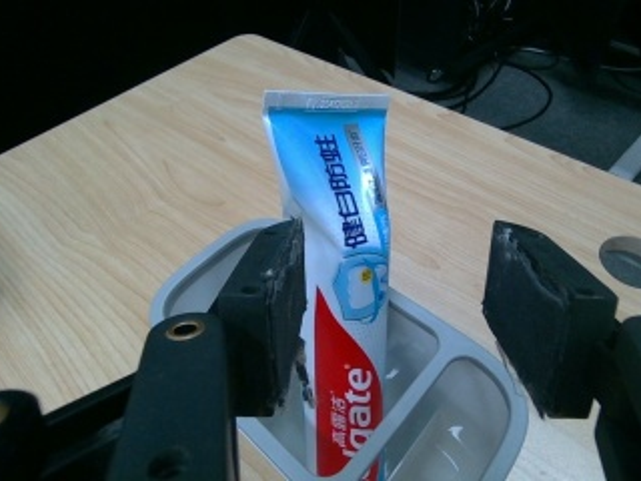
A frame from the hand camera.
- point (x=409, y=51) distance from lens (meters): 1.697
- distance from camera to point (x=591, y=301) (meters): 0.067
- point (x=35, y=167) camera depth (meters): 0.463
